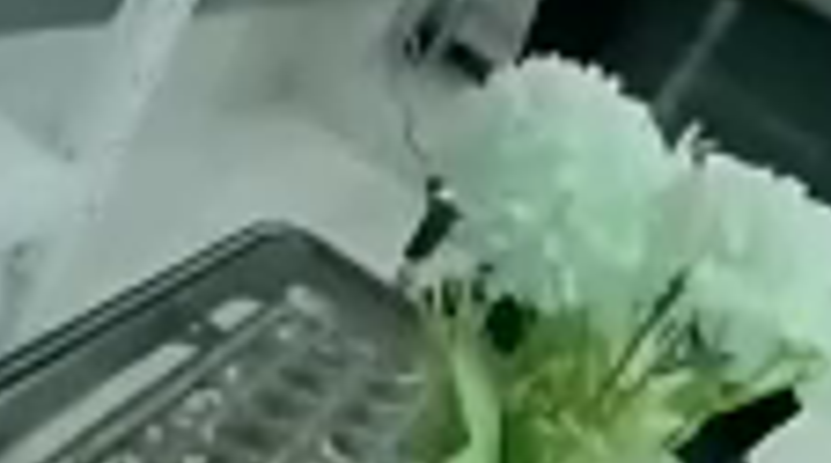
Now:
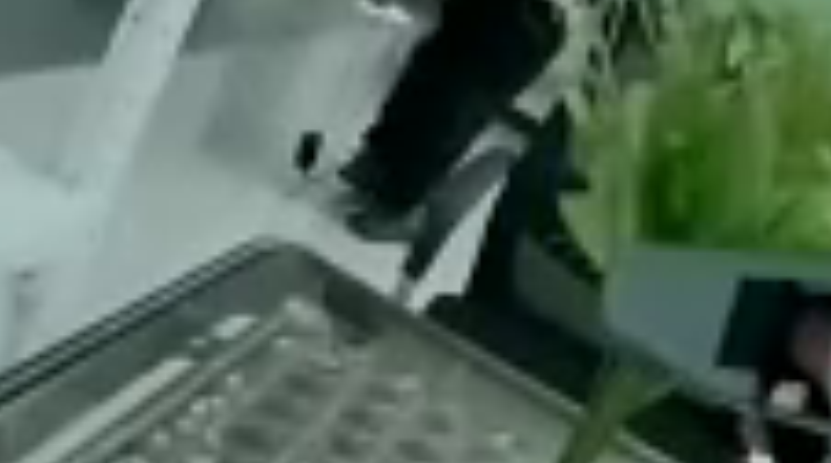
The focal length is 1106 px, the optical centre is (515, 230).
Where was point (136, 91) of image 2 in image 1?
[141, 65]
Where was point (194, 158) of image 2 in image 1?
[199, 134]
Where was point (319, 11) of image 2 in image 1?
out of view
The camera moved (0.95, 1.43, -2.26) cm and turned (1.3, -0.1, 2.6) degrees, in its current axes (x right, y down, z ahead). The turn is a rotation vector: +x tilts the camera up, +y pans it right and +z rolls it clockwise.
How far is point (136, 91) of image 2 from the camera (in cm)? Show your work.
Match in image 1: (141, 65)
Lens distortion: too large to triangulate
Depth ≈ 78.8 cm
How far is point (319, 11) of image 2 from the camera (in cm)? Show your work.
Match in image 1: out of view, so can't triangulate
Depth ≈ 350.9 cm
